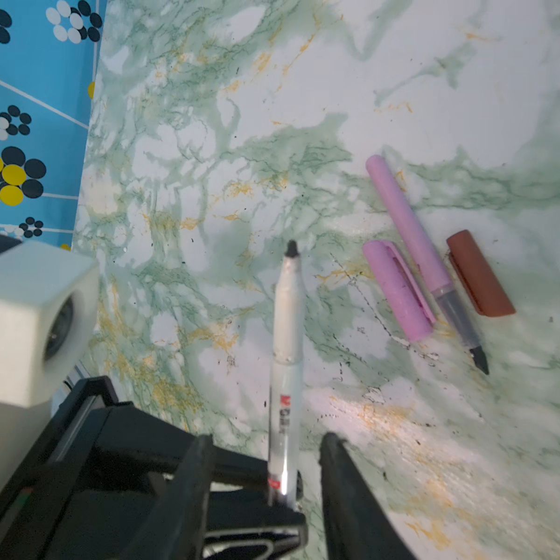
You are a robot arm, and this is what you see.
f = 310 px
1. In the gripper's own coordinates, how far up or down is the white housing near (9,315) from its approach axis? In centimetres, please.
5.1cm up.
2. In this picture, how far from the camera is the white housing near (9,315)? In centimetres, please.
I'd say 6.5cm.
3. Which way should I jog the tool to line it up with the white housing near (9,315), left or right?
Pretty sure it's left.
